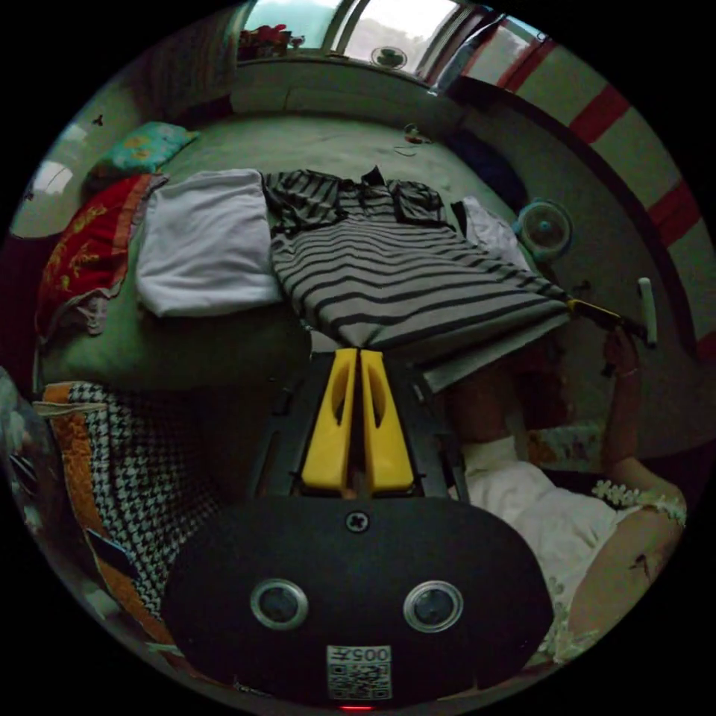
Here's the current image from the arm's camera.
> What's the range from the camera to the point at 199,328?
0.314 meters
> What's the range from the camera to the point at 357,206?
0.486 meters
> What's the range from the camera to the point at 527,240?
0.702 meters
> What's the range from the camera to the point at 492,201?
0.807 meters
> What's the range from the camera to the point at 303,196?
0.412 meters
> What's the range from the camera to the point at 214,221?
0.292 meters
